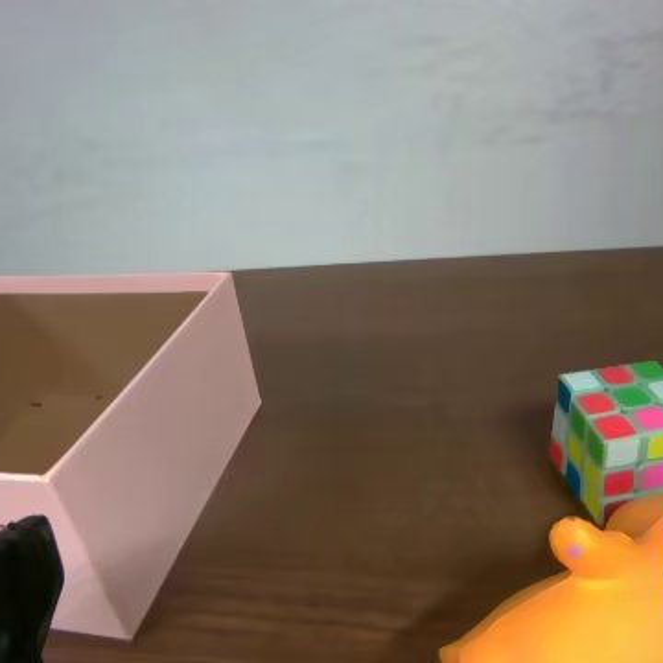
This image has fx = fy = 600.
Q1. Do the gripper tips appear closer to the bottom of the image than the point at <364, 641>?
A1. no

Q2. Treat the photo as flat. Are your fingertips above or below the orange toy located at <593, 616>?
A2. above

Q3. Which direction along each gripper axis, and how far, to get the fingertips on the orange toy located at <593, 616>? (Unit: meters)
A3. 0.082 m to the right, 0.098 m down, 0.069 m forward

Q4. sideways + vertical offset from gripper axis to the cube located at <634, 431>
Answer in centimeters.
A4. 13.3 cm to the right, 8.8 cm down

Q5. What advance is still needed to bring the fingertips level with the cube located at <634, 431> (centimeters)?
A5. 16.2 cm

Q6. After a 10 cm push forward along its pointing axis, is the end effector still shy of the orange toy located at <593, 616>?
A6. no

